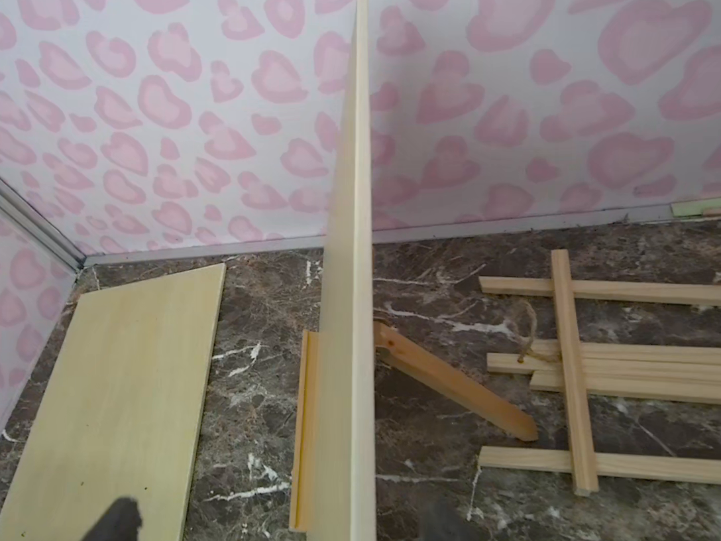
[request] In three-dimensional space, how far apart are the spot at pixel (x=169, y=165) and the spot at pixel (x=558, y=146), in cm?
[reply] 49.2 cm
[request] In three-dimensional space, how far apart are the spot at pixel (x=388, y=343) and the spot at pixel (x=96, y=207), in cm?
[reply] 62.5 cm
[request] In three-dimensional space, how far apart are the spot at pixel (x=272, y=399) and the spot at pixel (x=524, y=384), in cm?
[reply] 27.7 cm
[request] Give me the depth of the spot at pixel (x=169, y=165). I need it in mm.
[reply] 606 mm
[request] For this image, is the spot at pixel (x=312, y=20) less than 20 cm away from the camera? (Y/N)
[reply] N
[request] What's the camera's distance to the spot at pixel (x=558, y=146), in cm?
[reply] 53.3 cm
